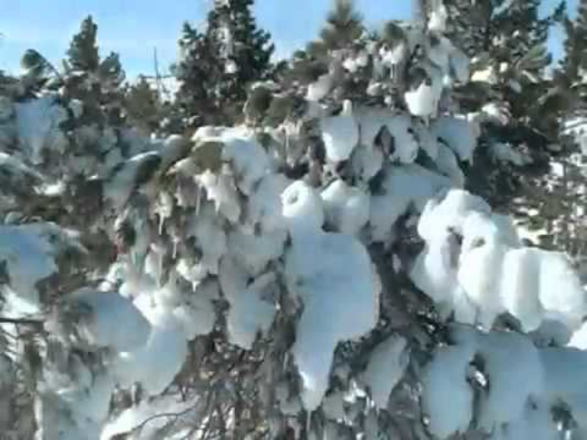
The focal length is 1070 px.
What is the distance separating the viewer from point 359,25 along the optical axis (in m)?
4.48

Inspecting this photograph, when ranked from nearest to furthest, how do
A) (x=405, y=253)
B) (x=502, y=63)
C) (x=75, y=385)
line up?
(x=75, y=385) → (x=405, y=253) → (x=502, y=63)

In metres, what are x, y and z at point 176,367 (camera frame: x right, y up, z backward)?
(-0.44, -0.56, -4.05)

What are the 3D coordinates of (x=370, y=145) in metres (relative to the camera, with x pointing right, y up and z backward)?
(0.32, 0.31, -4.47)

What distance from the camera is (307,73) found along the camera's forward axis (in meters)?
4.56

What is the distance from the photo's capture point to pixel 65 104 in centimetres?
432

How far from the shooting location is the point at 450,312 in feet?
13.6

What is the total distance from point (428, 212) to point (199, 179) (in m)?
0.90

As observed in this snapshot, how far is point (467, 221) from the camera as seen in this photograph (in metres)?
3.79

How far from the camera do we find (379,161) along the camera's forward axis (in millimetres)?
4480

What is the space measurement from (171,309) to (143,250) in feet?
0.92

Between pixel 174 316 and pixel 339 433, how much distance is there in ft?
2.79

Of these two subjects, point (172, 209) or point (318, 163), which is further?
point (318, 163)

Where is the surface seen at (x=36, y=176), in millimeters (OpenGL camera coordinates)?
(-916, 155, -3805)

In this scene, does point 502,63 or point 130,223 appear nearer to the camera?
point 130,223

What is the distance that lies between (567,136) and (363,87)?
138 cm

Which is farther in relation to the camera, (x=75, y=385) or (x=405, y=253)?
(x=405, y=253)

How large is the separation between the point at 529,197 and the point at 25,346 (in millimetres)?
2842

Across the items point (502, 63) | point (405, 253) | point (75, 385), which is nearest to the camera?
point (75, 385)

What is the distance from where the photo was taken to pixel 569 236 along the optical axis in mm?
12047

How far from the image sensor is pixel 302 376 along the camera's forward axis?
13.0ft

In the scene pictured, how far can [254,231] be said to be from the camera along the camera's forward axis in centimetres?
401

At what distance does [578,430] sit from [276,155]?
169cm
